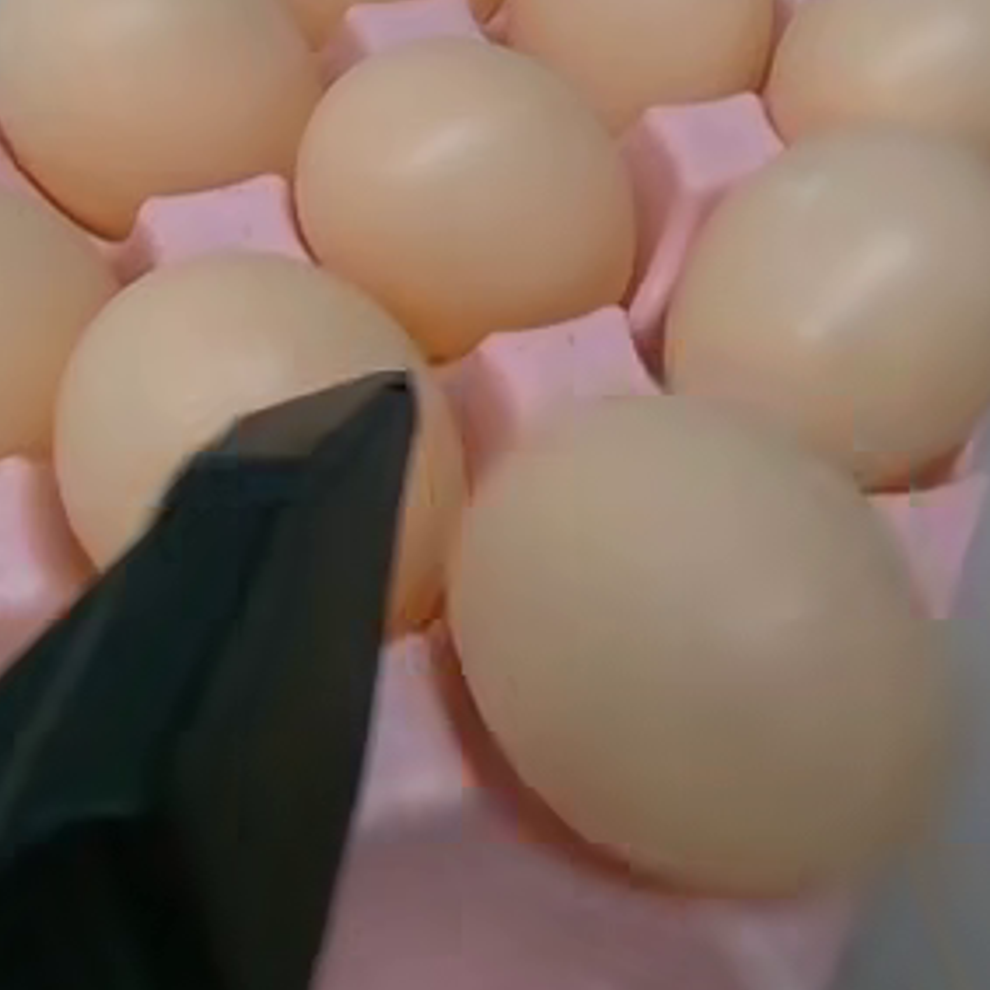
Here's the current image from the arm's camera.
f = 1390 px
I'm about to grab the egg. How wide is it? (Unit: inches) 1.9 in
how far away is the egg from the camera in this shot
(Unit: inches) 4.5 in
